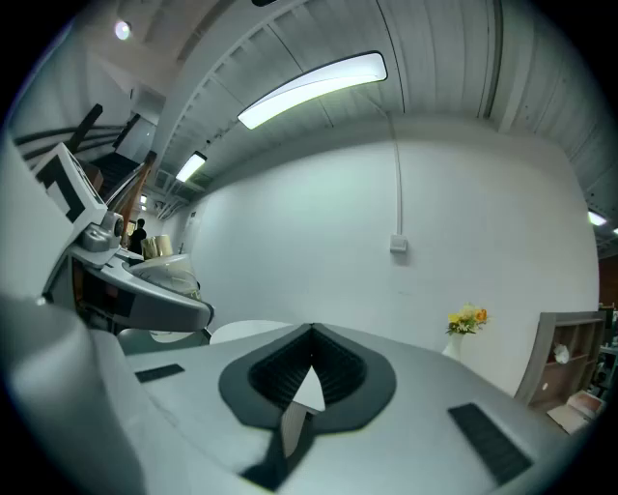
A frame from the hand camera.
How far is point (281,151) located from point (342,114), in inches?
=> Roughly 29.3 inches
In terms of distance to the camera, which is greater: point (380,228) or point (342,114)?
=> Point (342,114)
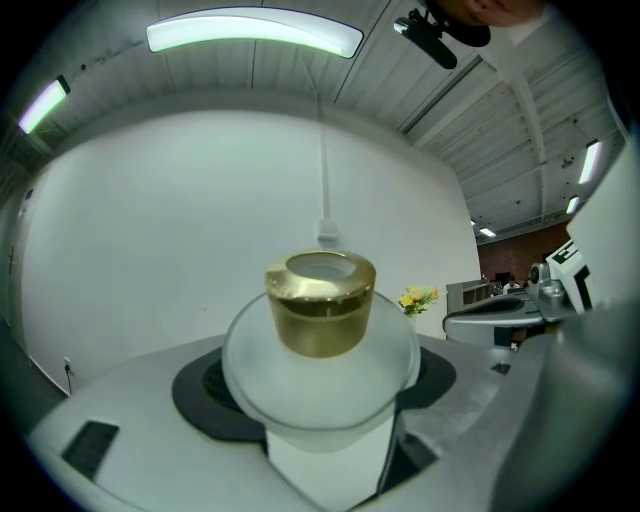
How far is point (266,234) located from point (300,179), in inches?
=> Roughly 13.2 inches
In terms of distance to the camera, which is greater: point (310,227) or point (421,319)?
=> Point (421,319)
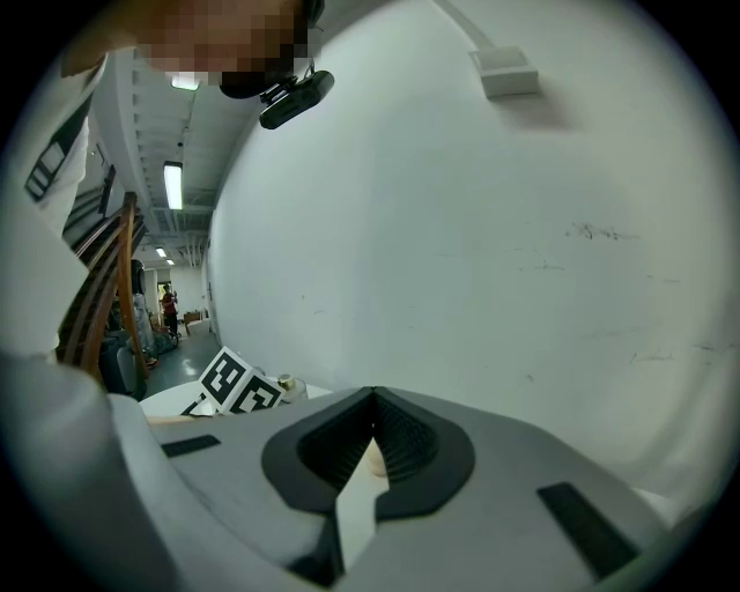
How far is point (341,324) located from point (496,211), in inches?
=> Roughly 13.3 inches
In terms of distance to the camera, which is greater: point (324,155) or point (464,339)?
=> Point (324,155)
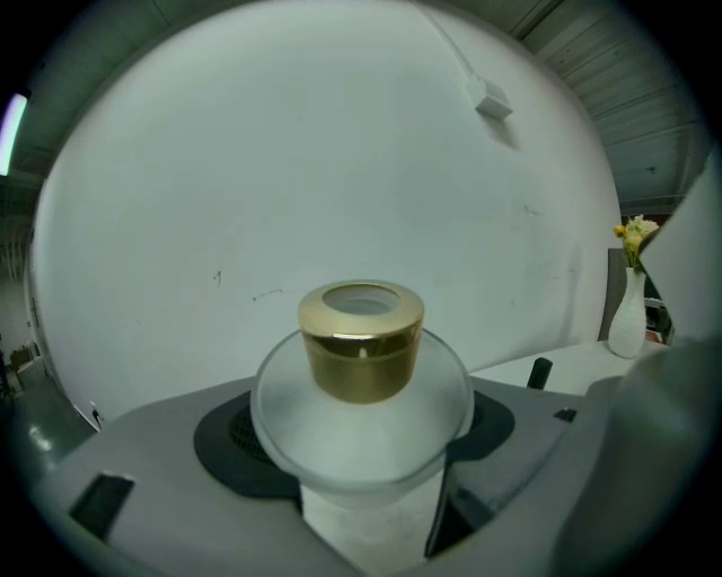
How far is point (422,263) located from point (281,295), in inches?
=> Roughly 7.6 inches
